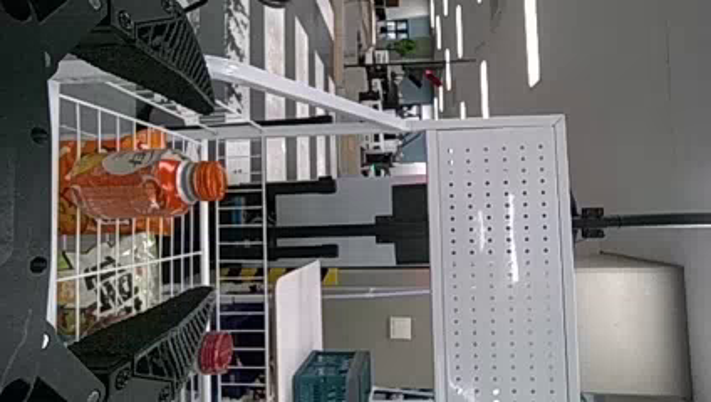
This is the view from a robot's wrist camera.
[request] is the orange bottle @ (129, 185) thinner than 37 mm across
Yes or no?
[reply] No.
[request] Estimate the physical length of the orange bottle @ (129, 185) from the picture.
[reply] About 13.3 cm.
